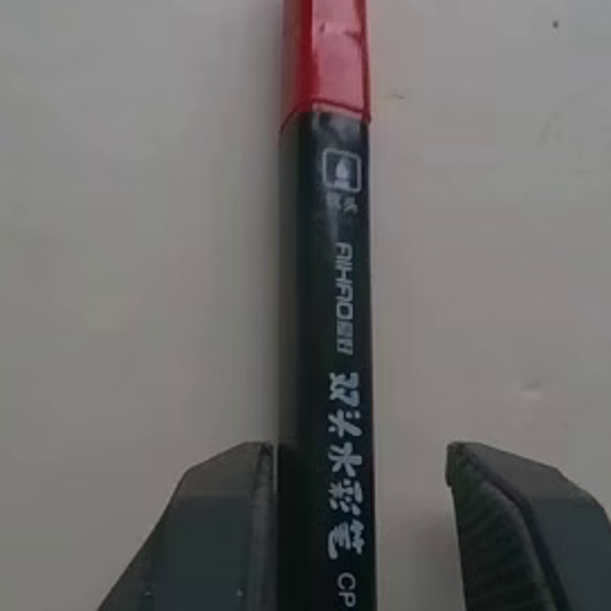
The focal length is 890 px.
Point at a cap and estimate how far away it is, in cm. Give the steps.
Location: (329, 12)
Edges: (284, 11), (365, 11)
Size in pixels = 365 - 284 = 81 px
Physical size ≈ 1.0 cm
Distance from the camera = focal length × physical size / size in pixels = 890 × 1.0 / 81 = 11.0 cm
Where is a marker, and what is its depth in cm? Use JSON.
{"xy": [333, 421], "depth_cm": 9.8}
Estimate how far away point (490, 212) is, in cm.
11.9
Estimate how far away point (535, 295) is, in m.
0.116
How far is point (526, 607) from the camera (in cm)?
7.4
